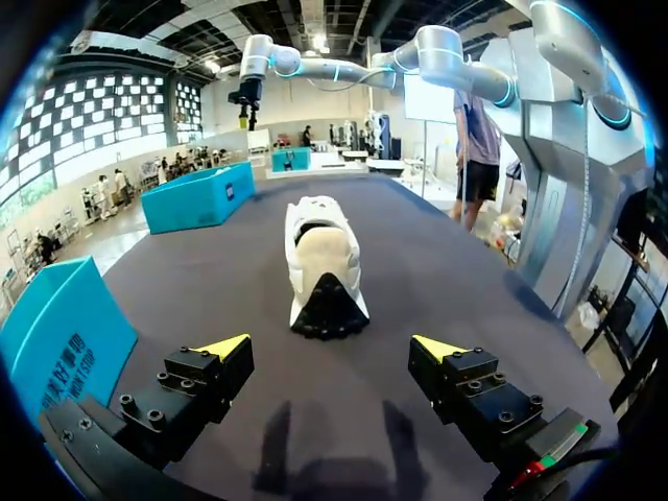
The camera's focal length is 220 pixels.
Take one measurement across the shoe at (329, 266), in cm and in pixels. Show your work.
Actual size ~ 7.3 cm
Endpoints: (289, 269), (359, 264)
Apparent size = sqrt((359 - 289)**2 + (269 - 264)**2) = 70 px
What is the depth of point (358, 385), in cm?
18.5
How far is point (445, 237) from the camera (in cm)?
45.1
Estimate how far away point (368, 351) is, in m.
0.220
